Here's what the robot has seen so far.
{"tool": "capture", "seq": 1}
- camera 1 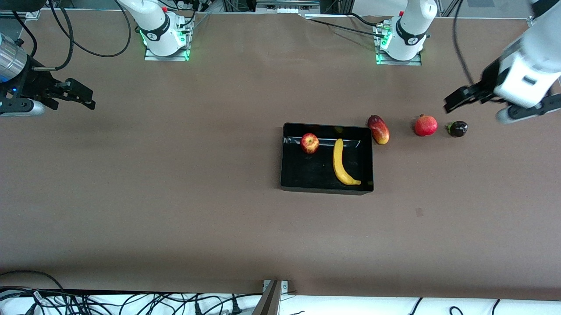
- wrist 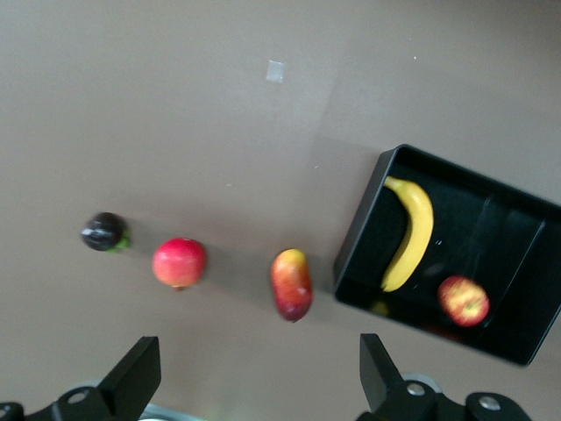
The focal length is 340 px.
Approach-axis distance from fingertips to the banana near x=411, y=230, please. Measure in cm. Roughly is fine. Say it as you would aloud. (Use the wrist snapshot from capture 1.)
thirty-seven centimetres

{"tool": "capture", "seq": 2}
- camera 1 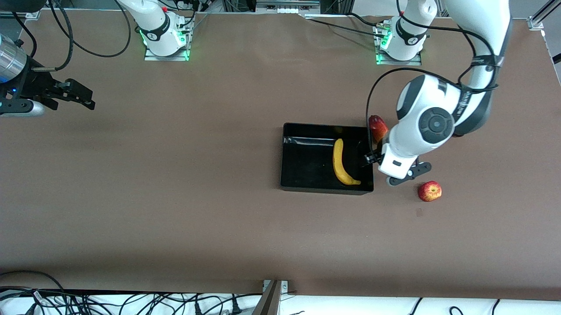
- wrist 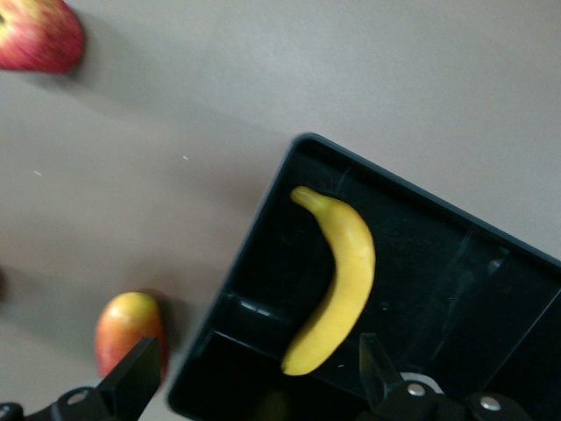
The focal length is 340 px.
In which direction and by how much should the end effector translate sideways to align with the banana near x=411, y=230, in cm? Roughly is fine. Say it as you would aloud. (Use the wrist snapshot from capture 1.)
twenty-one centimetres to the right

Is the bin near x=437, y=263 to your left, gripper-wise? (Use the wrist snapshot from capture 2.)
no

